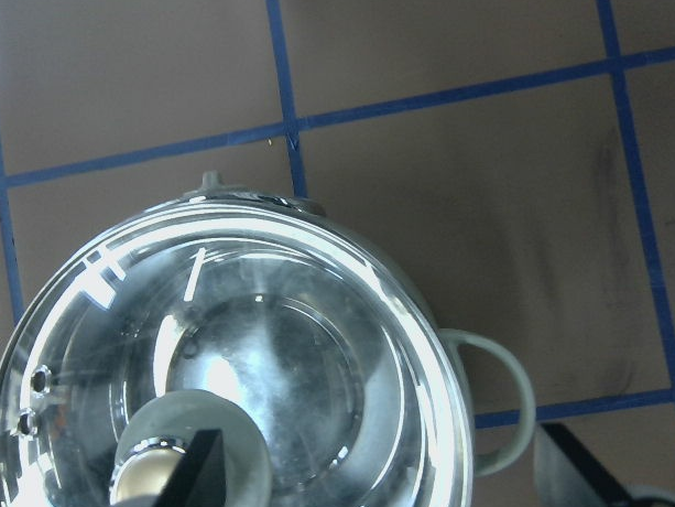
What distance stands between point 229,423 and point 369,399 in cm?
12.5

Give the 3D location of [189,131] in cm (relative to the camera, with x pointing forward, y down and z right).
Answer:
(40.0, -9.6, -11.6)

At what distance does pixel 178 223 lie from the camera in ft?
0.895

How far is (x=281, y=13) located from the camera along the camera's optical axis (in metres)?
0.394

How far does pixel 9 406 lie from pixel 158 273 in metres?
0.103

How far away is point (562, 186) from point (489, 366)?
143 mm

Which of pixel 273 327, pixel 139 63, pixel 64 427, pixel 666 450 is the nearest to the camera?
pixel 64 427

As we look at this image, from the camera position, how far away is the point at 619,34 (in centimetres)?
37.0

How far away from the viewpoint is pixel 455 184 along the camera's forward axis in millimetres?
380

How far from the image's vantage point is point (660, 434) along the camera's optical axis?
1.190 ft

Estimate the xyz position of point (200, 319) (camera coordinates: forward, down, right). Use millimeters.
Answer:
(332, 43, -89)

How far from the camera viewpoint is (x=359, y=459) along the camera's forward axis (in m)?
0.322

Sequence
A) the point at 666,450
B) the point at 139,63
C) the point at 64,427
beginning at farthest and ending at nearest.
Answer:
the point at 139,63
the point at 666,450
the point at 64,427

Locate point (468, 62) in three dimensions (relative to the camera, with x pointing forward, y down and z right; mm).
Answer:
(380, -144, 99)

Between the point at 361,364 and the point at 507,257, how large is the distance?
0.138 meters

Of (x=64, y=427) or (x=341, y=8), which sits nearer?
(x=64, y=427)

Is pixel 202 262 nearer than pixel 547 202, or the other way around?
pixel 202 262

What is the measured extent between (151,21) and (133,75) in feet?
0.149

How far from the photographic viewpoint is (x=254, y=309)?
1.099ft

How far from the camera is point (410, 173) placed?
38.3cm

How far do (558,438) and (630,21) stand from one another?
35.9 cm

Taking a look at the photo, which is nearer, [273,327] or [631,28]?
[273,327]

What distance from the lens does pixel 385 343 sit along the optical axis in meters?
0.313
